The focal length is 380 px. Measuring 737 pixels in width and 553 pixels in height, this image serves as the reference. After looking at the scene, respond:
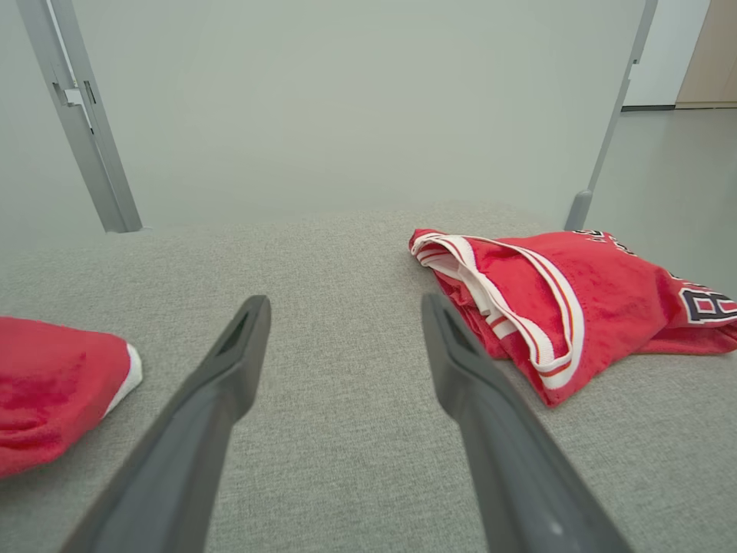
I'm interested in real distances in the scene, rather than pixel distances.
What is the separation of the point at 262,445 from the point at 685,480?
0.22 metres

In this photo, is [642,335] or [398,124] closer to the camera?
[642,335]

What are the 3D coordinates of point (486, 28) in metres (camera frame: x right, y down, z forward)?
(0.202, -0.425, 0.662)

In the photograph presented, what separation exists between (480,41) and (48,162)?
2.573 feet

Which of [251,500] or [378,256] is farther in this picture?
[378,256]

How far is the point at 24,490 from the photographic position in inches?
6.56

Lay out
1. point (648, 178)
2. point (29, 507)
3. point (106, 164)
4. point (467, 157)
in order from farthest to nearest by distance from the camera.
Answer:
point (648, 178), point (467, 157), point (106, 164), point (29, 507)

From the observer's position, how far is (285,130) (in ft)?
2.20

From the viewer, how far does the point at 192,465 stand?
59 millimetres

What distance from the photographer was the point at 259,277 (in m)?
0.32

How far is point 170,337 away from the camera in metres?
0.26

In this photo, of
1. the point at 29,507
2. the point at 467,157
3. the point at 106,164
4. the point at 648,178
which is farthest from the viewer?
the point at 648,178

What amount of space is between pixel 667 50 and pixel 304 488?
13.164ft

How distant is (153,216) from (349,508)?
2.281ft

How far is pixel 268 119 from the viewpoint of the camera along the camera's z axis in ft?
2.15

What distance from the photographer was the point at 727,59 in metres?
3.02

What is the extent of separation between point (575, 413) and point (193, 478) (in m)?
0.23

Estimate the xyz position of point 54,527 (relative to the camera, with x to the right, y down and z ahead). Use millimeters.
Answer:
(-144, 116, 156)

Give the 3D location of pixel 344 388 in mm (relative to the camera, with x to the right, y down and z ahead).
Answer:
(-15, 68, 230)

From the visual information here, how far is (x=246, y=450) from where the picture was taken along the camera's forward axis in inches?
7.65

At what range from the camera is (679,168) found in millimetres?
2252

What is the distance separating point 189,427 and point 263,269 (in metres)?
0.28
